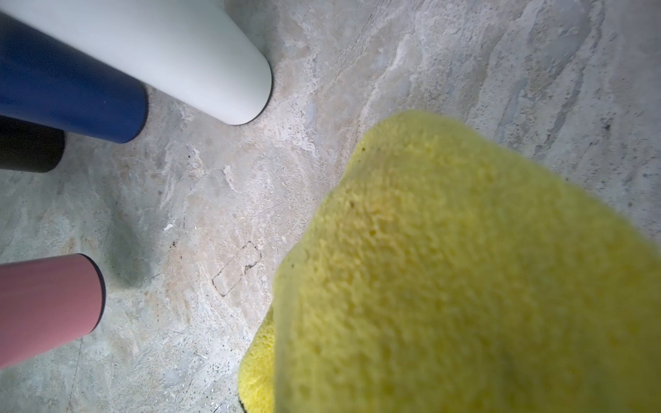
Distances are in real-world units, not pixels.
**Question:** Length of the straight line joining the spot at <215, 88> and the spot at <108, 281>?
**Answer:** Approximately 23.5 cm.

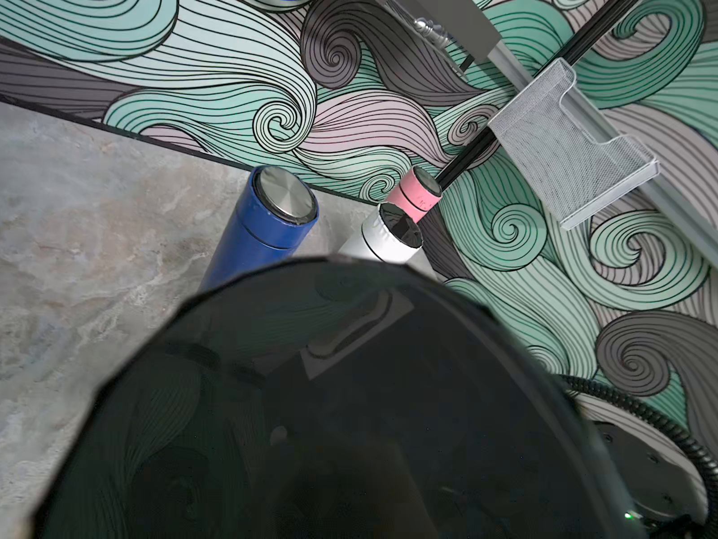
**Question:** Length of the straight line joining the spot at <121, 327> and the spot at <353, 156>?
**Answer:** Approximately 57.2 cm.

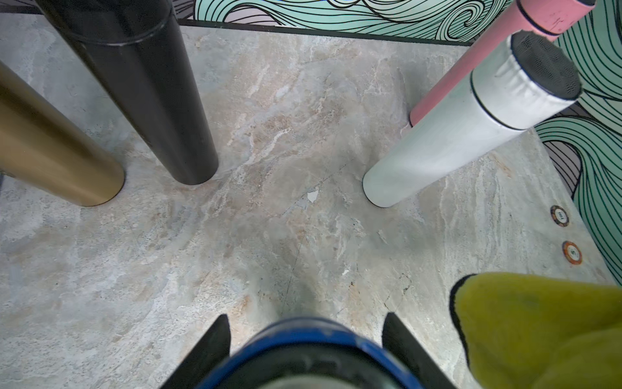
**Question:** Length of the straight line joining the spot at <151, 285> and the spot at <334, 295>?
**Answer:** Approximately 22.4 cm.

